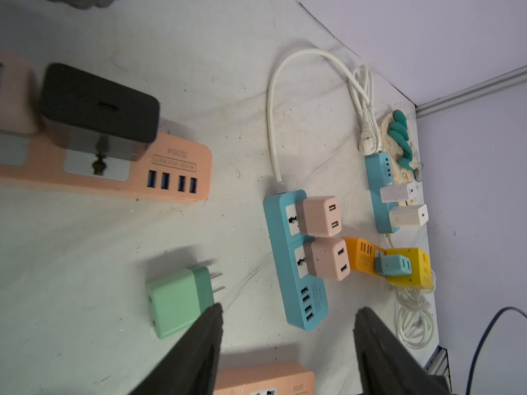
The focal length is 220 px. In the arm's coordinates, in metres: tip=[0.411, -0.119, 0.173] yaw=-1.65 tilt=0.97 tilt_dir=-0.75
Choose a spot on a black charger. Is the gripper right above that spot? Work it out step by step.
Black charger: at (99, 104)
Spot straight below the gripper: (191, 286)
Error right in the image: about -0.075 m
Error up in the image: about 0.097 m
Image right, in the arm's axes = (cos(yaw), sin(yaw)) = (cos(-1.65), sin(-1.65)) = (-0.079, -0.997)
Image up, in the arm's axes = (-sin(yaw), cos(yaw)) = (0.997, -0.079)
Move = error right * image right + error up * image up = -0.075 * (-0.079, -0.997) + 0.097 * (0.997, -0.079) = (0.103, 0.067) m
New position = tip + move = (0.411, -0.119) + (0.103, 0.067) = (0.514, -0.052) m
Distance to move = sqrt(0.103^2 + 0.067^2) = 0.123 m
Lined up (within 0.02 m)? 0.123 >= 0.02, so no
